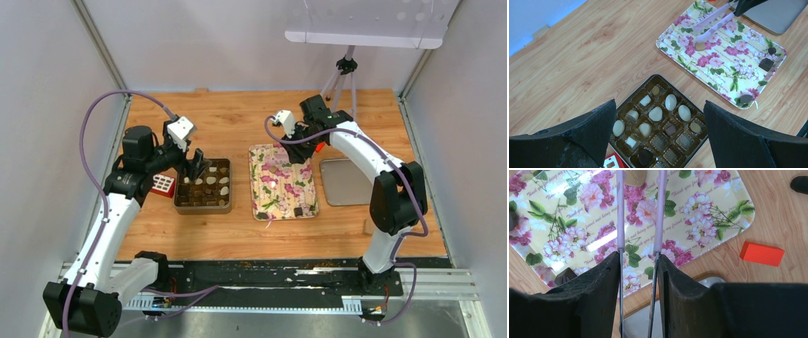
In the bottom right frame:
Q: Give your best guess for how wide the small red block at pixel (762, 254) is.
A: 2.6 cm
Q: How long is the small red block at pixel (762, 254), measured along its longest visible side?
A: 5.3 cm
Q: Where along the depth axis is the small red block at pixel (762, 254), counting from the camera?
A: 24.5 cm
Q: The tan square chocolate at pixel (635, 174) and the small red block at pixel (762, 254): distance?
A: 19.6 cm
